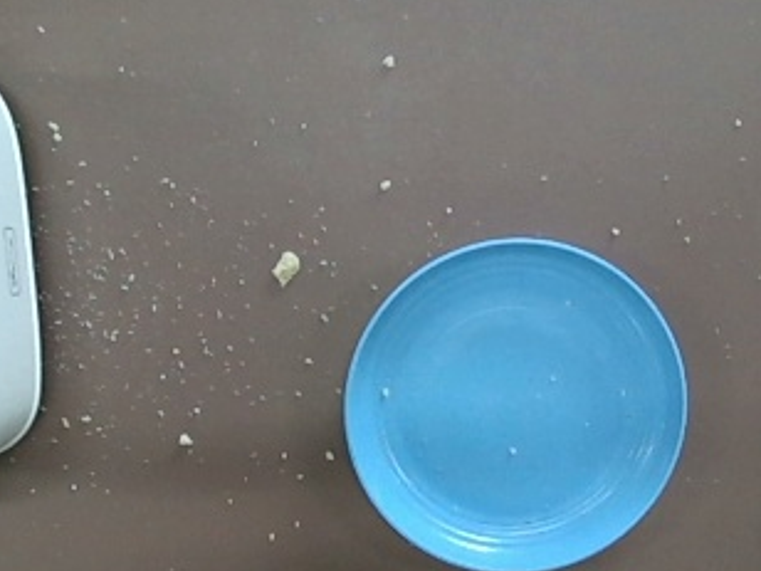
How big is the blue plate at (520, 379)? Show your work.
Real size ~ 19.7 cm
Edge pixels: (395, 527), (637, 285)
Size in the image = sqrt((637 - 395)**2 + (527 - 285)**2) = 342 px
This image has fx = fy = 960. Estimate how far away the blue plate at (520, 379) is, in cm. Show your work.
Distance from the camera = focal length * real size / size in the image = 960 * 19.7 / 342 = 55.3 cm
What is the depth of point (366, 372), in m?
0.558
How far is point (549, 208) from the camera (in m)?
0.558
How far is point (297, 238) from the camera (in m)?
0.563
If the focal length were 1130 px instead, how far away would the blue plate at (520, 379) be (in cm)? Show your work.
Distance from the camera = focal length * real size / size in the image = 1130 * 19.7 / 342 = 65.1 cm
